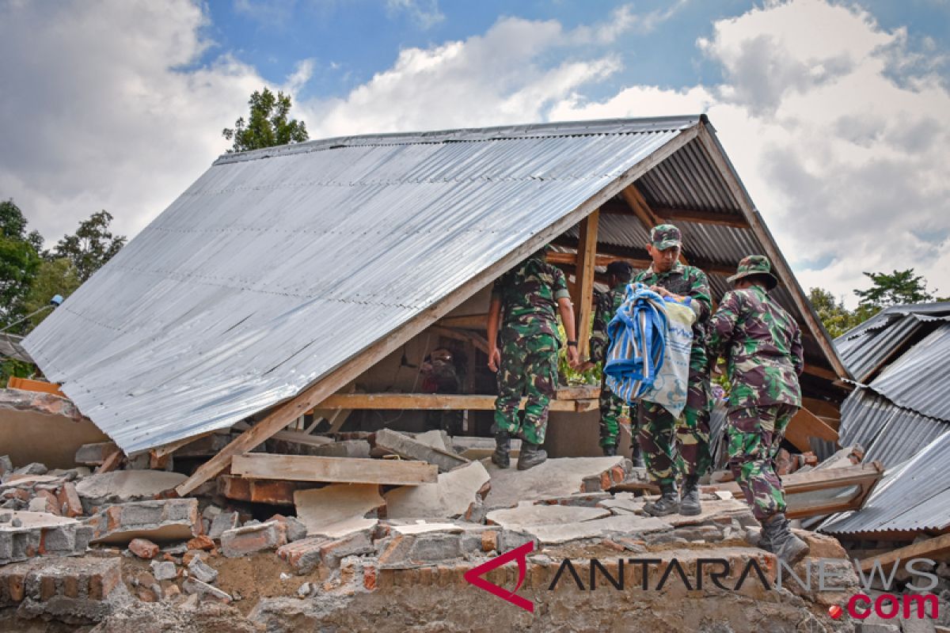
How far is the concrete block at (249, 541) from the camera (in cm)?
498.4
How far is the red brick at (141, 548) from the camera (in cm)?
493.8
